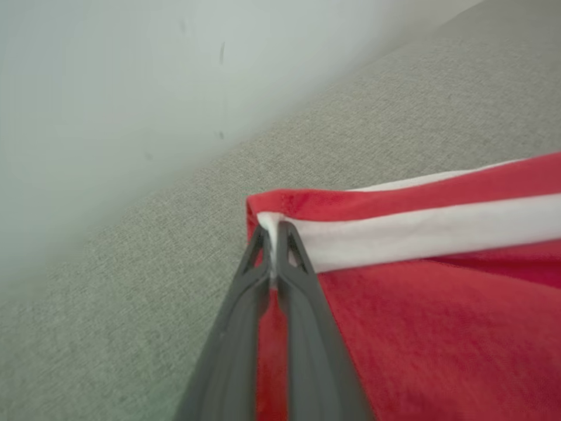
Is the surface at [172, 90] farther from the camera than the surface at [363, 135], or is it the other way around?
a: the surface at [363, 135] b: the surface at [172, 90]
b
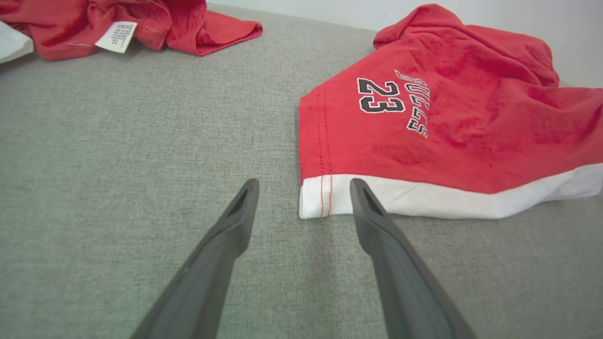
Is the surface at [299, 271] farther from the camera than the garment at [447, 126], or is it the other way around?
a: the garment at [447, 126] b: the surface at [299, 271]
a
